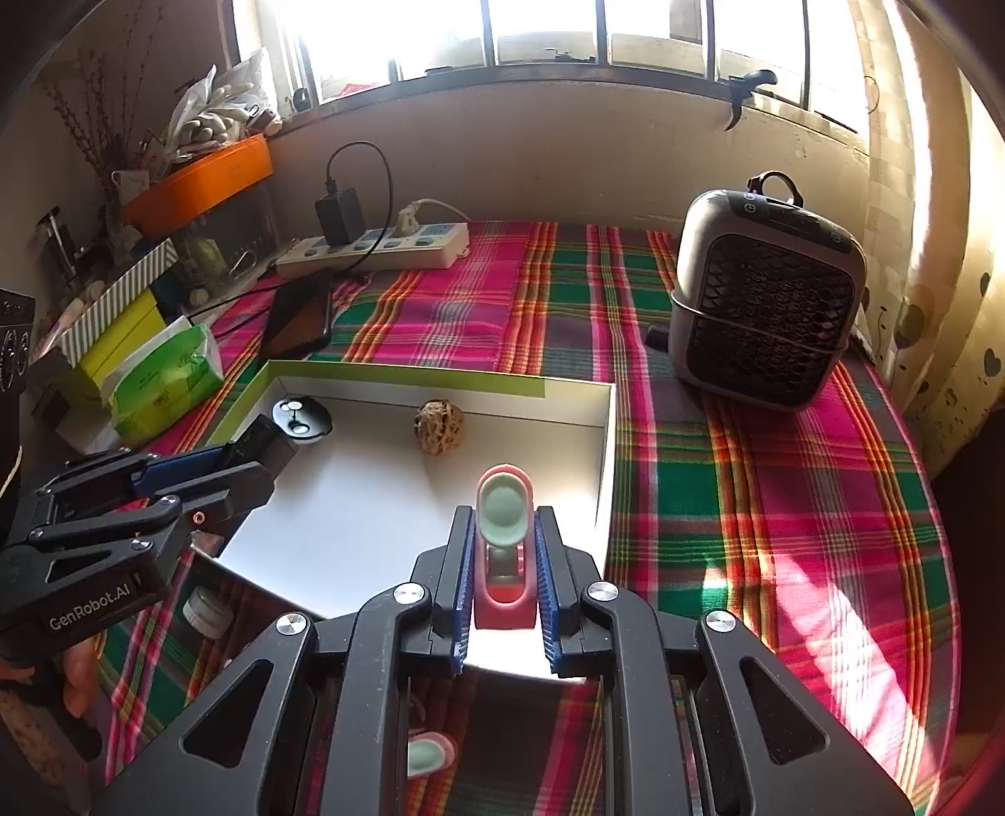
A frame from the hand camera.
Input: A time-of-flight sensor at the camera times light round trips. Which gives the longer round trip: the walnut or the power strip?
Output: the power strip
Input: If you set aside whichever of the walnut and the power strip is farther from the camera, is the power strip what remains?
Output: no
